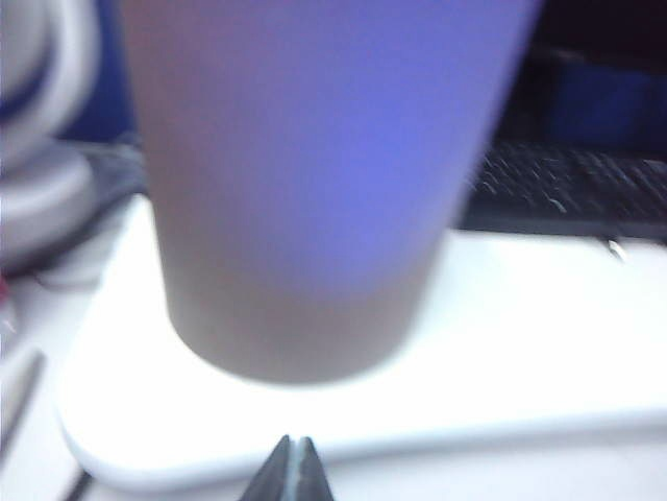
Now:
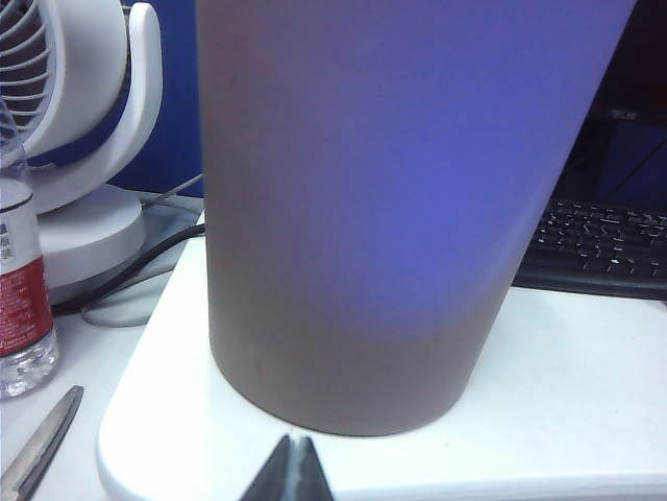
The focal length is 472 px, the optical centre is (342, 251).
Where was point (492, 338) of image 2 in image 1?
[436, 283]
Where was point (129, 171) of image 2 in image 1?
[69, 121]
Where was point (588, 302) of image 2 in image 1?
[527, 242]
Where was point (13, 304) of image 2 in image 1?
out of view
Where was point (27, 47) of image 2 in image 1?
out of view
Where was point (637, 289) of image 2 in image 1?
[573, 227]
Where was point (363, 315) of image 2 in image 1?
[303, 280]
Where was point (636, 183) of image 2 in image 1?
[582, 118]
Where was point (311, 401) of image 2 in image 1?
[261, 357]
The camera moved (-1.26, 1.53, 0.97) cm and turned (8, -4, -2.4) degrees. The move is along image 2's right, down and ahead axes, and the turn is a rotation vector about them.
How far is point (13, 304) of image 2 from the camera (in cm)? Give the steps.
Match in image 1: out of view, so can't triangulate
Estimated depth ≈ 27.6 cm
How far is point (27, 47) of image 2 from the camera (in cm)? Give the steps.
Match in image 1: out of view, so can't triangulate
Estimated depth ≈ 31.1 cm
